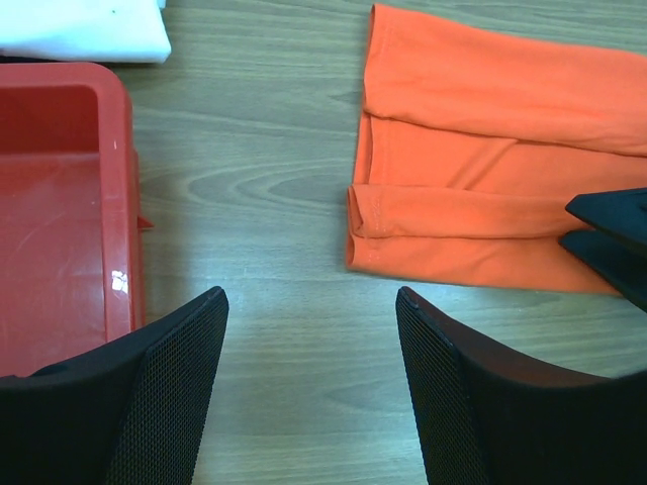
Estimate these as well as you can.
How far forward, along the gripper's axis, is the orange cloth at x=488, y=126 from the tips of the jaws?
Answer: 0.190m.
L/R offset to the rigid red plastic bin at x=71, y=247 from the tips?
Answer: Left by 0.161m.
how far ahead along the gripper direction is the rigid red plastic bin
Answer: 0.084m.
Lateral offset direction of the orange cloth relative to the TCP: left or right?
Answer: Right.
